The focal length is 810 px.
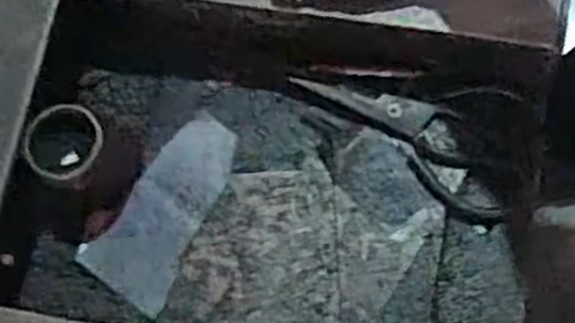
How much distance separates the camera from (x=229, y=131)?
2.165 feet

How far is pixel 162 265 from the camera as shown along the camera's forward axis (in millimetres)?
638

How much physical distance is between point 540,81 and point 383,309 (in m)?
0.214

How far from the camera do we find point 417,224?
0.619 meters

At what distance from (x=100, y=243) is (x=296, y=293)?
158 millimetres

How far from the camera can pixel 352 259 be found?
620 millimetres

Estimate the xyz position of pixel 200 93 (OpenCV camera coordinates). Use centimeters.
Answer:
(-7.0, -5.6, 67.7)

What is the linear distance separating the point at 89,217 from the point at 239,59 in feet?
0.568

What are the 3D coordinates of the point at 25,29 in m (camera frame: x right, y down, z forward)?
(-0.191, -0.097, 0.623)

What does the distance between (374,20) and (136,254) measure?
25.5cm

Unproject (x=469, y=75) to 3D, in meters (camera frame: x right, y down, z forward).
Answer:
(0.144, -0.068, 0.631)

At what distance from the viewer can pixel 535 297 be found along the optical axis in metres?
1.303

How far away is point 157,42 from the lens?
0.657 metres

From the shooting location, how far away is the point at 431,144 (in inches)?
24.90

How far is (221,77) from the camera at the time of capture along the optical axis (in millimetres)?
674

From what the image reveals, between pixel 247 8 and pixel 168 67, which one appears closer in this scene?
pixel 247 8

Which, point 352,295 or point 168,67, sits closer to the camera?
point 352,295

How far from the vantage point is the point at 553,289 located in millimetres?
1311

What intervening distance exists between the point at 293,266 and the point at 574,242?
846mm

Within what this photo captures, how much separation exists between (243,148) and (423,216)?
153 mm

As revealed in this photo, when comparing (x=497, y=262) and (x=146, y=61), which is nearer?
(x=497, y=262)
